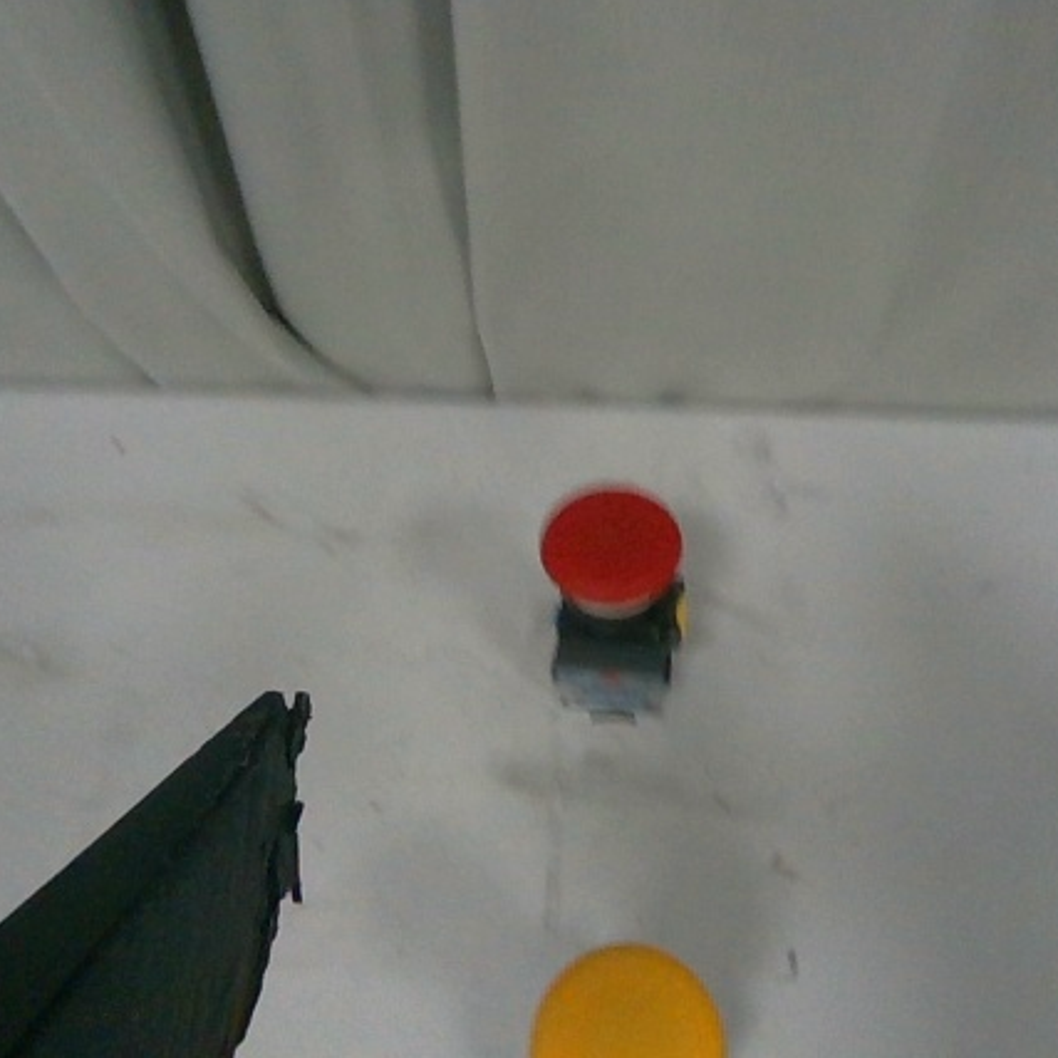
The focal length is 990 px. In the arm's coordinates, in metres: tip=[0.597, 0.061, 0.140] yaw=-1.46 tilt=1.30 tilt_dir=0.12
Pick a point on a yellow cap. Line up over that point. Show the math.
Yellow cap: at (625, 1002)
Going straight down, the gripper lands at: (650, 1046)
Gap right in the image ~ -0.005 m
Gap up in the image ~ 0.008 m
Image right, in the arm's axes = (cos(yaw), sin(yaw)) = (cos(-1.46), sin(-1.46)) = (0.111, -0.994)
Image up, in the arm's axes = (-sin(yaw), cos(yaw)) = (0.994, 0.111)
Move = gap right * image right + gap up * image up = -0.005 * (0.111, -0.994) + 0.008 * (0.994, 0.111) = (0.007, 0.006) m
Goal = tip + move = (0.597, 0.061) + (0.007, 0.006) = (0.604, 0.067) m
Distance to move = sqrt(0.007**2 + 0.006**2) = 0.009 m
Lined up before moving (within 0.02 m)? 0.009 < 0.02, so yes
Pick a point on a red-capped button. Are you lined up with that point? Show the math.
Red-capped button: at (610, 543)
Going straight down, the gripper lands at: (650, 1046)
Gap right in the image ~ -0.006 m
Gap up in the image ~ 0.118 m
Image right, in the arm's axes = (cos(yaw), sin(yaw)) = (cos(-1.46), sin(-1.46)) = (0.111, -0.994)
Image up, in the arm's axes = (-sin(yaw), cos(yaw)) = (0.994, 0.111)
Move = gap right * image right + gap up * image up = -0.006 * (0.111, -0.994) + 0.118 * (0.994, 0.111) = (0.117, 0.019) m
Goal = tip + move = (0.597, 0.061) + (0.117, 0.019) = (0.714, 0.080) m
Distance to move = sqrt(0.117**2 + 0.019**2) = 0.119 m
Lined up (within 0.02 m)? 0.119 >= 0.02, so no
